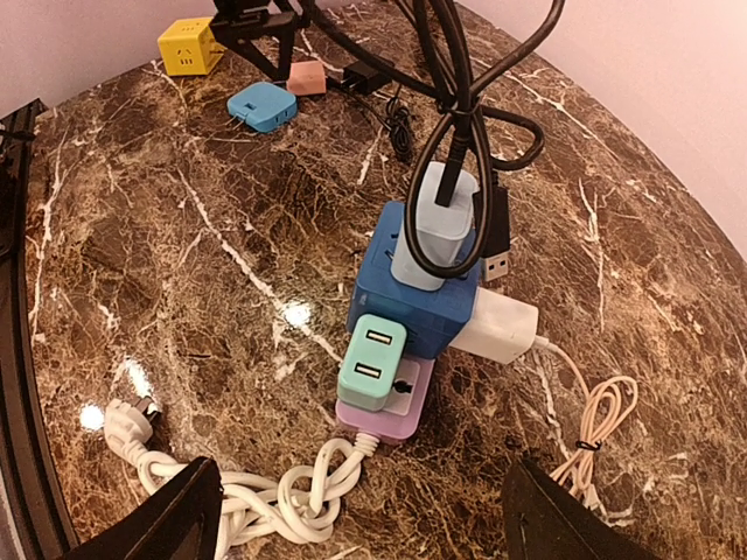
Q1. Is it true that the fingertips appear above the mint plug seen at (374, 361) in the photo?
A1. No.

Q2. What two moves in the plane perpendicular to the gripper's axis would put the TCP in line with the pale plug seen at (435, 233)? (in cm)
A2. Shift 2.8cm right and 3.8cm up.

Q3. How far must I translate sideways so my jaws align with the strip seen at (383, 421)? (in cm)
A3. Around 1.1cm right.

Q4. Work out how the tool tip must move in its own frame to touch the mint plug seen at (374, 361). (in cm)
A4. Move 0.5cm right, 2.9cm down and 9.2cm forward.

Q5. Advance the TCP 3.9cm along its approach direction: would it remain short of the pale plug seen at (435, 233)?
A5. Yes.

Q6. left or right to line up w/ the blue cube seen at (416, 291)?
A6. I'd say right.

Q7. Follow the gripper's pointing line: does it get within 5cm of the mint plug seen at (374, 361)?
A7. Yes.

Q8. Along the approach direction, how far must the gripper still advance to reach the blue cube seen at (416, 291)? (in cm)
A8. 10.7cm forward.

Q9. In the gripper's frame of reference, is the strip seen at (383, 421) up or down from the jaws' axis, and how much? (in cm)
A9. Move 7.9cm down.

